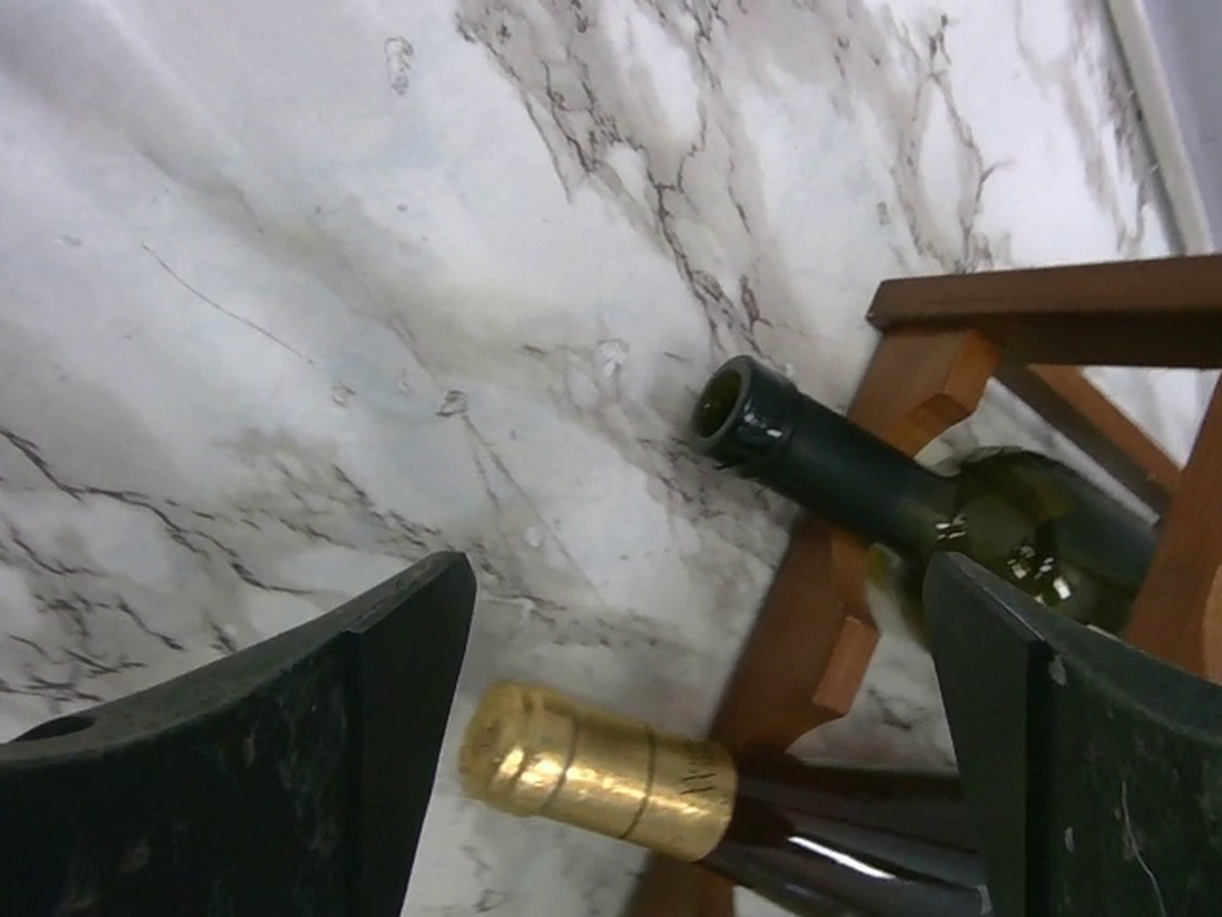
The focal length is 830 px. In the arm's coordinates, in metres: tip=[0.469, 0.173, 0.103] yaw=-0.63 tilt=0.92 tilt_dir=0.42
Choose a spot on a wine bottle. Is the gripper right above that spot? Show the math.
Wine bottle: pixel (841, 839)
Spot straight below the gripper: (537, 509)
Error right in the image: about 0.064 m
Error up in the image: about -0.091 m
Image right, in the arm's axes = (cos(yaw), sin(yaw)) = (cos(-0.63), sin(-0.63)) = (0.808, -0.589)
Image up, in the arm's axes = (-sin(yaw), cos(yaw)) = (0.589, 0.808)
Move = error right * image right + error up * image up = 0.064 * (0.808, -0.589) + (-0.091) * (0.589, 0.808) = (-0.002, -0.111) m
Target = tip + move = (0.469, 0.173) + (-0.002, -0.111) = (0.467, 0.062) m
Distance to move = sqrt((-0.002)^2 + (-0.111)^2) = 0.111 m
Lined up (within 0.02 m)? 0.111 >= 0.02, so no
